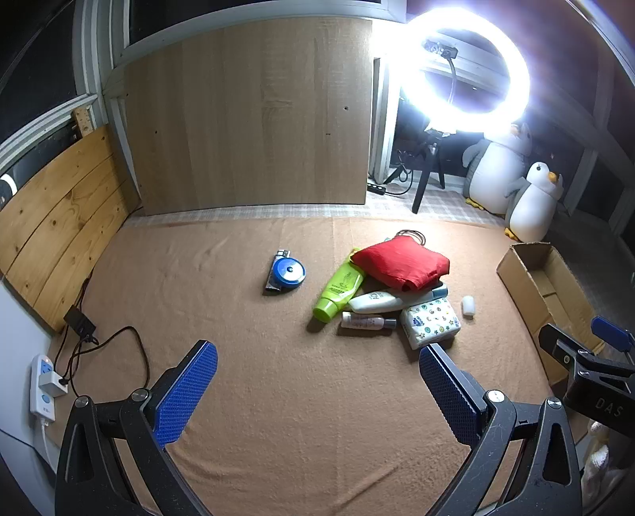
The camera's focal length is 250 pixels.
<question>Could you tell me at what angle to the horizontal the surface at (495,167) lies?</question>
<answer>Approximately 73 deg</answer>
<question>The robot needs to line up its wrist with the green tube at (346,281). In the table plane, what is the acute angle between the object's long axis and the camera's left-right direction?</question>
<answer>Approximately 59 deg</answer>
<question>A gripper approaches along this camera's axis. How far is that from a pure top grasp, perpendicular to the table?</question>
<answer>Approximately 45 deg</answer>
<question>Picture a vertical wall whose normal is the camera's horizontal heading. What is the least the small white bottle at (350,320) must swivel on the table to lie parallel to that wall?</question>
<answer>Approximately 9 deg</answer>
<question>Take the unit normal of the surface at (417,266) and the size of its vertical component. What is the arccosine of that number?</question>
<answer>Approximately 10 deg</answer>
